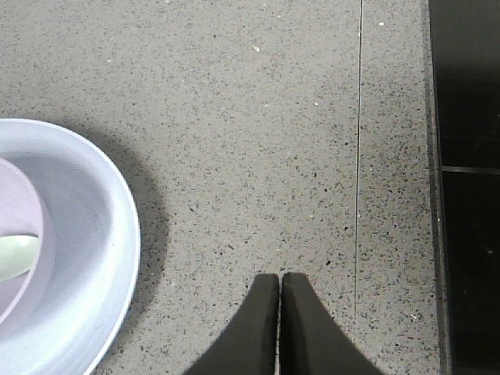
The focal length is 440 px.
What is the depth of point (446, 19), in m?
0.400
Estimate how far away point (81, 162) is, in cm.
32.2
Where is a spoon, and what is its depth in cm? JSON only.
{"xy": [15, 250], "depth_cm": 29.9}
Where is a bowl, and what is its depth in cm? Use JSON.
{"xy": [21, 213], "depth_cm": 30.7}
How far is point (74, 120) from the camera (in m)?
0.366
